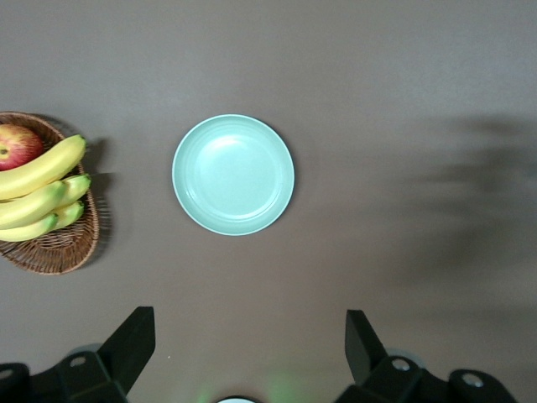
Range to the brown wicker basket seen at (x=59, y=252) (inches)? No need to be exact.
Answer:
23
Range to the plate seen at (x=232, y=170) (inches)? No need to be exact.
Answer:
22
Estimate the plate seen at (x=232, y=170)'s real width, not how big it looks in the image. Give it in inches. No need to be exact.
Answer:
8
